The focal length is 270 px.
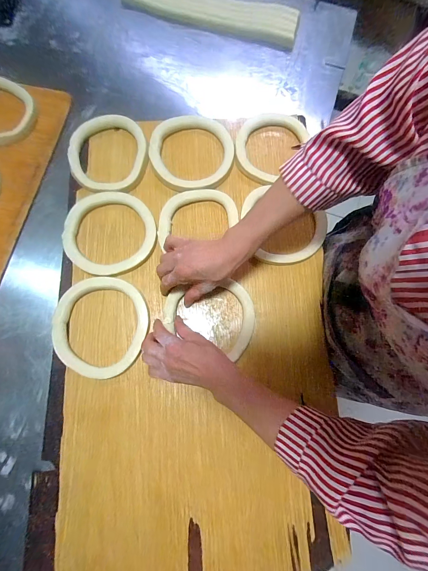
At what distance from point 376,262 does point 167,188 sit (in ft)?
1.32

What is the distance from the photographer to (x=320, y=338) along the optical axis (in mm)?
448

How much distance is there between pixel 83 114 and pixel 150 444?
647mm

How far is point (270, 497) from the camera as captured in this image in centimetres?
38.9

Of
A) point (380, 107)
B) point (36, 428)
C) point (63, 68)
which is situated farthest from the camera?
point (63, 68)

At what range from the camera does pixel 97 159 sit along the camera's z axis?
0.52 meters

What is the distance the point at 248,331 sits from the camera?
0.43 metres

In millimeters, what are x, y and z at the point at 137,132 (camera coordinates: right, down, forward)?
(-151, -303, 534)

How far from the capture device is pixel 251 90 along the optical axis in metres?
0.62

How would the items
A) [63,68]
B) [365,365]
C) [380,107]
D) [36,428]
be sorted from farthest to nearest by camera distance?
[63,68] > [36,428] > [365,365] > [380,107]

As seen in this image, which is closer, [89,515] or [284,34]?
[89,515]

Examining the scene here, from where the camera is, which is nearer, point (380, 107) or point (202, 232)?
point (380, 107)

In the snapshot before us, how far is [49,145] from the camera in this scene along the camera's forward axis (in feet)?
1.78

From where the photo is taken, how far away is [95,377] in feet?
1.37

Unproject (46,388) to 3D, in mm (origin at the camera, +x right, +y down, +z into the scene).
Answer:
(-276, 168, 444)

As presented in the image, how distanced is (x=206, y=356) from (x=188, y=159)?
15.12 inches

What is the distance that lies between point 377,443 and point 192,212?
0.43 m

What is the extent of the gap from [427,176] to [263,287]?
288 mm

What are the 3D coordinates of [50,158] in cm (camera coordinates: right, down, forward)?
(-32.6, -25.3, 54.0)

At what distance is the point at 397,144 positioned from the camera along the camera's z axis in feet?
0.85

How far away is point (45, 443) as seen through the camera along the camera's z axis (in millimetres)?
415

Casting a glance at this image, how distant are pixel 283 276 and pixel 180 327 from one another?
0.20 meters

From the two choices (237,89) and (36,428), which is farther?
(237,89)
